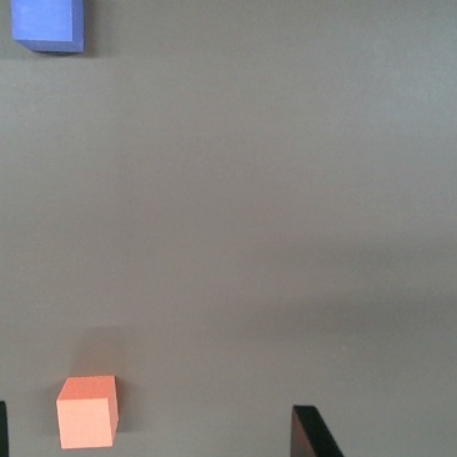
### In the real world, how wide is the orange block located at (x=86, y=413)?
My estimate is 71 millimetres.

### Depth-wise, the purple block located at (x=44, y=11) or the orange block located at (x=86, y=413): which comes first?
Closer: the purple block

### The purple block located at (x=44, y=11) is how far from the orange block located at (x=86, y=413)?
That's roughly 437 millimetres.

